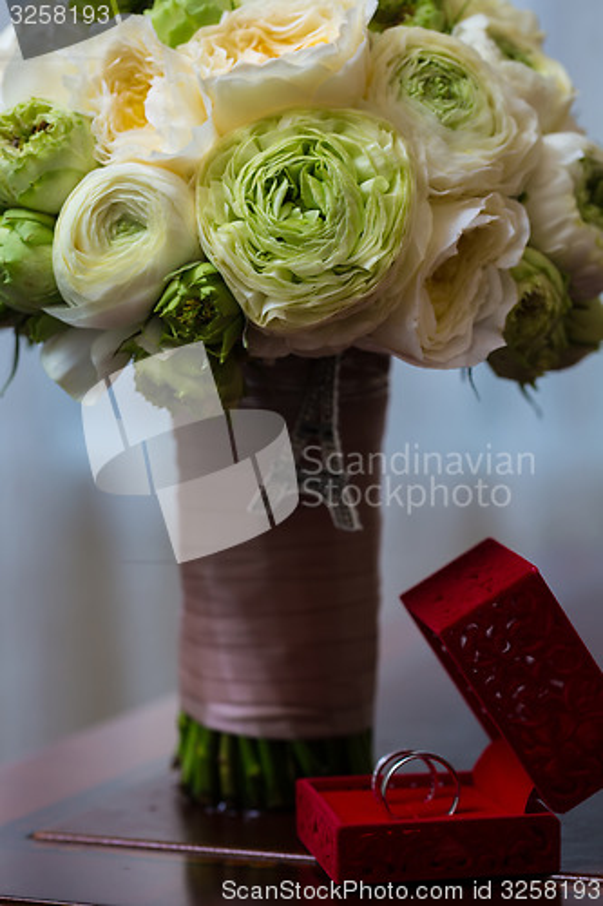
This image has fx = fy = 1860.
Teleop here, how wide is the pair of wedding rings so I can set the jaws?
2.5 centimetres

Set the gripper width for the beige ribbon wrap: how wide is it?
6.2 centimetres

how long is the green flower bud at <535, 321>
3.7 centimetres

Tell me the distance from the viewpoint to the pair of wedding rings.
53.4 centimetres

